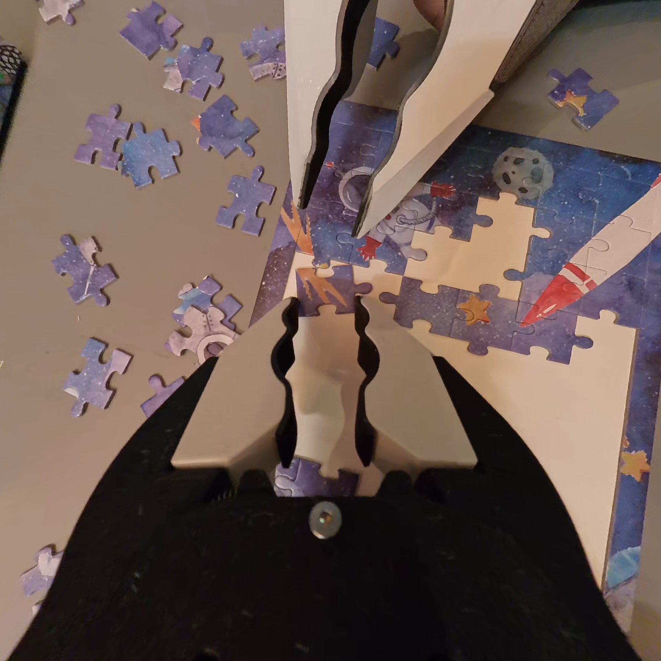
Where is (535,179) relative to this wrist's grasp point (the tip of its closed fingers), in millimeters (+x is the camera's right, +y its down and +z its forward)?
(117, -71, 5)

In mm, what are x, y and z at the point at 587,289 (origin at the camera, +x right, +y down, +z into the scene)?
(139, -22, 150)

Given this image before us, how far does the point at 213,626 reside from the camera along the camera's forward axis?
39mm

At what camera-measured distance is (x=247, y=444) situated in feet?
0.218

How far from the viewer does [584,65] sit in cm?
16.4

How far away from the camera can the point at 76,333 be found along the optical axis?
0.157 metres

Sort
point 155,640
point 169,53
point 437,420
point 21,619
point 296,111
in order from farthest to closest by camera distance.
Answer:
point 169,53, point 21,619, point 296,111, point 437,420, point 155,640

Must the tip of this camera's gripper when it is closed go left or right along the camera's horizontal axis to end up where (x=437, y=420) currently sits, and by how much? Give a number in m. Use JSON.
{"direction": "right", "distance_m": 0.028}

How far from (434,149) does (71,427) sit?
219 millimetres

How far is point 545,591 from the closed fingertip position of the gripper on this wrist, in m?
0.127

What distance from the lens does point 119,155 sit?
6.59 inches

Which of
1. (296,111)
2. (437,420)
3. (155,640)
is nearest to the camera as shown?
(155,640)

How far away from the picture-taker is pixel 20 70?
17.6cm

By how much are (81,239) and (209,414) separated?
164 mm

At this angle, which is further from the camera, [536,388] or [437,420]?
[536,388]

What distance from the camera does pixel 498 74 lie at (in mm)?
82

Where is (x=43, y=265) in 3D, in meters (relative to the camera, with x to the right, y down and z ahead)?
(-0.167, -0.038, 0.162)

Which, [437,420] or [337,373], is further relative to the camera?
[337,373]

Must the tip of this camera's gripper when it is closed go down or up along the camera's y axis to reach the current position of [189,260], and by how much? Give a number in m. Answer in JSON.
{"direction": "up", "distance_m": 0.026}

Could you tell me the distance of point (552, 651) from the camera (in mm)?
37

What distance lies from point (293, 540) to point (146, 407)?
140mm

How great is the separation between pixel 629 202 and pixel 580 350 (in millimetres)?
89

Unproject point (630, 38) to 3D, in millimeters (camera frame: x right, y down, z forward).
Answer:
(179, -173, 165)

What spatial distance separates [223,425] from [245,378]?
0.017m

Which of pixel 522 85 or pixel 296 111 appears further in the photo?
pixel 522 85

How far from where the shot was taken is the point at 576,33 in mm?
166

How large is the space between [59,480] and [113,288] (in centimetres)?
10.7
